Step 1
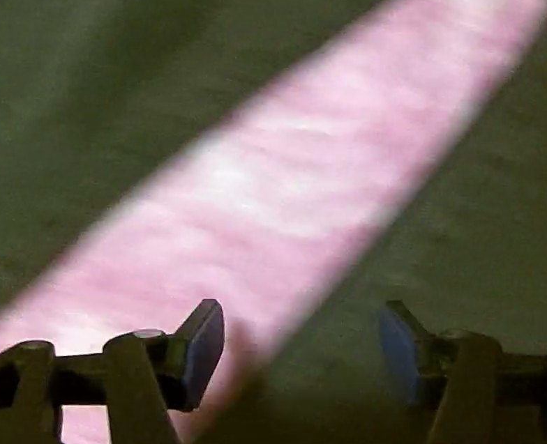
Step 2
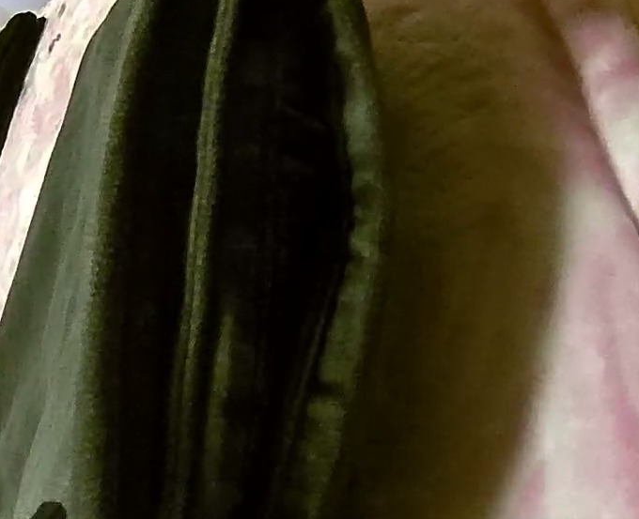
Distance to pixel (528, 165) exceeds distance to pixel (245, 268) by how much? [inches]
Roughly 1.7 inches.

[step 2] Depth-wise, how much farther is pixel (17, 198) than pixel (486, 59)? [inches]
Roughly 13.0 inches.

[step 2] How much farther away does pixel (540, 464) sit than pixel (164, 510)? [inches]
Roughly 0.8 inches.

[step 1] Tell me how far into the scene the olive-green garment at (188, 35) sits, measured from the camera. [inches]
Roughly 8.5 inches.

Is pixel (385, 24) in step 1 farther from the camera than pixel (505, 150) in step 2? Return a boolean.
True

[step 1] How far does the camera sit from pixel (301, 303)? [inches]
Roughly 7.6 inches.

